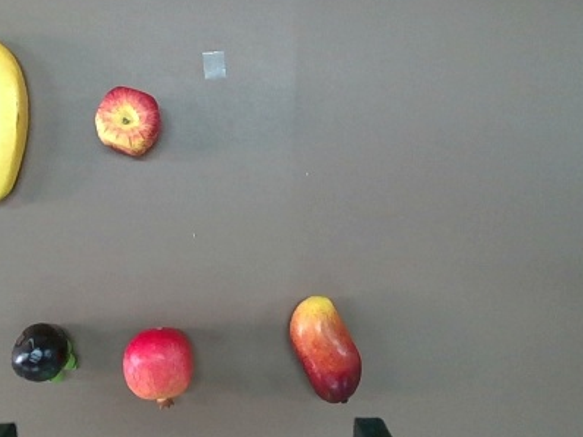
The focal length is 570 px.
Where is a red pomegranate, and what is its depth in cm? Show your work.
Position in the image: (158, 364)
Edges: (158, 329), (158, 402)
Size in pixels = 402 - 329 = 73 px
True size ≈ 7.8 cm
Depth = focal length · true size / size in pixels = 570 · 7.8 / 73 = 60.9 cm
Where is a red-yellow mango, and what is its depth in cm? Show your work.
Position in the image: (324, 349)
Edges: (301, 302), (350, 396)
Size in pixels = √((350 - 301)² + (396 - 302)²) = 106 px
True size ≈ 11.3 cm
Depth = focal length · true size / size in pixels = 570 · 11.3 / 106 = 60.8 cm
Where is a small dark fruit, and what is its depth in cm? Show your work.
Position in the image: (43, 355)
Edges: (12, 364), (69, 341)
Size in pixels = √((69 - 12)² + (364 - 341)²) = 61 px
True size ≈ 6.3 cm
Depth = focal length · true size / size in pixels = 570 · 6.3 / 61 = 58.9 cm
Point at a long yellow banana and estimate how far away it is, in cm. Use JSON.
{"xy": [5, 118], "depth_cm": 60.3}
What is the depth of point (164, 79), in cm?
63.5
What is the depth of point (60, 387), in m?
0.668
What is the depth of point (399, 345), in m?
0.666
